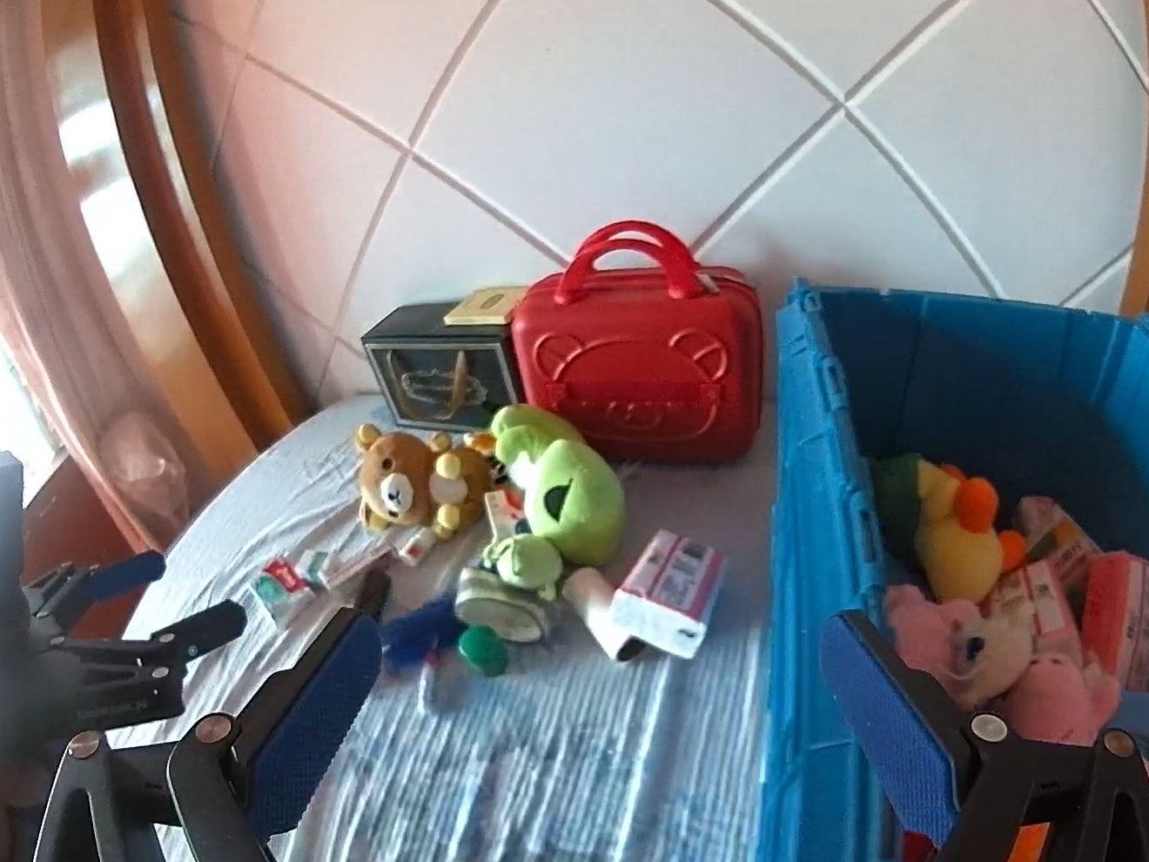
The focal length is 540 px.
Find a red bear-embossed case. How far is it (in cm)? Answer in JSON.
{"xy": [648, 359], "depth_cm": 59.8}
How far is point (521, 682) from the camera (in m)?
0.504
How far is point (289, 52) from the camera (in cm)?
56.5
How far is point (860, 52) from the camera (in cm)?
44.0
